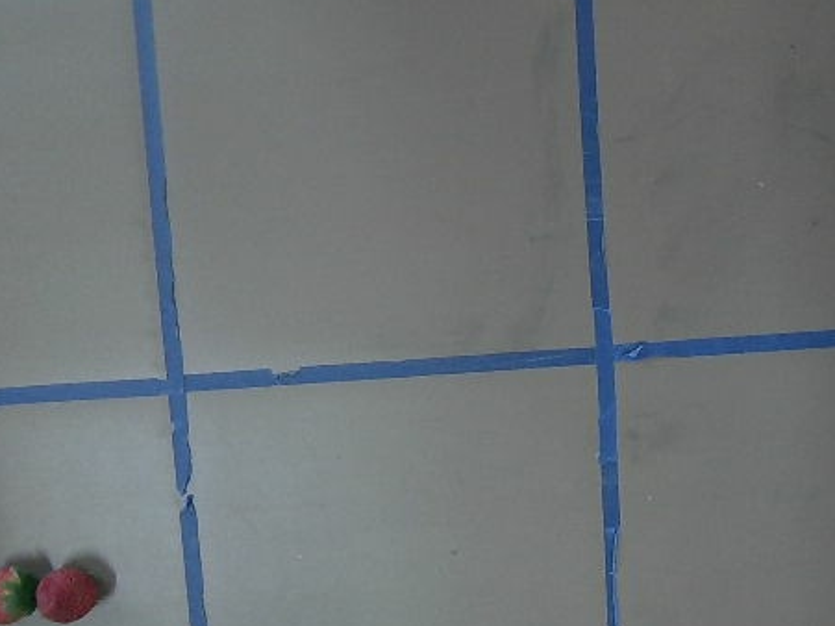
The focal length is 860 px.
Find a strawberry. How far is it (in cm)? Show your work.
Pixel: (6, 588)
Edge pixels: (7, 567), (7, 623)
Size in the image = 623 - 567 = 56 px
True size ≈ 3.0 cm
Depth = focal length × true size / size in the image = 860 × 3.0 / 56 = 46.1 cm
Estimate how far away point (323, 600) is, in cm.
50.0
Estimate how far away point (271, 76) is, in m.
0.473
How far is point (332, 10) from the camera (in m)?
0.471
